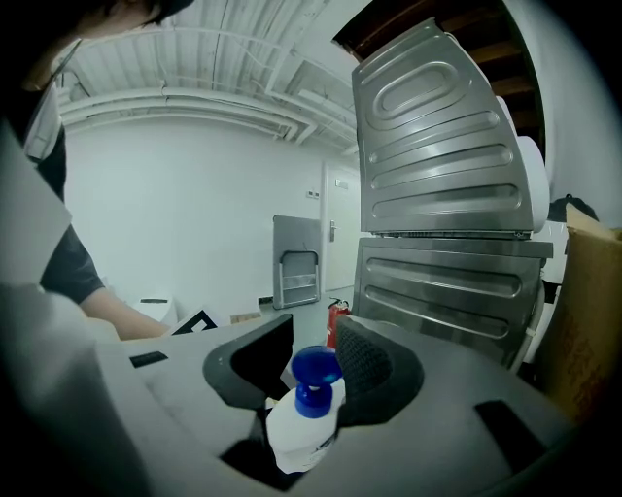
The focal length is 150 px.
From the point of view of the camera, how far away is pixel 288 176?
187.7 centimetres

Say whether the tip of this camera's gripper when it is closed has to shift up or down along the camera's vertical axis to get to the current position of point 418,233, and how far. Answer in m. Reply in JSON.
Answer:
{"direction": "up", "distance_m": 0.081}

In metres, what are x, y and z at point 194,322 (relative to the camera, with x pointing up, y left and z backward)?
(-0.088, 0.131, -0.127)

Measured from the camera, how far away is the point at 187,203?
51.44 inches

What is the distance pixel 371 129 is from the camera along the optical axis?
0.43 m

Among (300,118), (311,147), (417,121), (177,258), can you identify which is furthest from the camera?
(311,147)

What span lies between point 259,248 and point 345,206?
151.1 cm

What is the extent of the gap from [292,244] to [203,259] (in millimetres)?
1029

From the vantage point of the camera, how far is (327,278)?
223.1cm

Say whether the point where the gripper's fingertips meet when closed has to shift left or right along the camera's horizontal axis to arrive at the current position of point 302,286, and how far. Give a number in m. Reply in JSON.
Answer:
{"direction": "left", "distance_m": 0.115}

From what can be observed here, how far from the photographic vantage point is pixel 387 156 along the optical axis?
1.285 feet

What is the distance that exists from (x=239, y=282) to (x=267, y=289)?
1.190 ft

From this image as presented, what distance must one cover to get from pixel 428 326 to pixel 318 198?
2.04 m

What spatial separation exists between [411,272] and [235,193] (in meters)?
1.82

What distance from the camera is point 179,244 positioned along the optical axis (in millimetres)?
1284

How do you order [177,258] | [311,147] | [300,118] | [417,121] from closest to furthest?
[417,121] → [177,258] → [300,118] → [311,147]

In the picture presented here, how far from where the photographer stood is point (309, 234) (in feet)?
6.08

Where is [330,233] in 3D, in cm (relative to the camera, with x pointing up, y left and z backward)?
(16.4, -28.0, -223.8)

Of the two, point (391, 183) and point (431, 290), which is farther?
point (391, 183)

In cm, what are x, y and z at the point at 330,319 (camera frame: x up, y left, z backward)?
(-48.6, -11.7, -88.1)

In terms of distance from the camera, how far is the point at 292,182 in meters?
1.91

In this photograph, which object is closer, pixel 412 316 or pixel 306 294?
pixel 412 316

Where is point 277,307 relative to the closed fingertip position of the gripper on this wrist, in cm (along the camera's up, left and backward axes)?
(-69.6, 40.9, -153.9)

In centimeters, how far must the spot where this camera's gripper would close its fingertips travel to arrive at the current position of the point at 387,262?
38.2

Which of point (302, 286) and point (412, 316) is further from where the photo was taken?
point (302, 286)

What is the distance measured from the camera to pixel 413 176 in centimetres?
33.2

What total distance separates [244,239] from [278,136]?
4.799ft
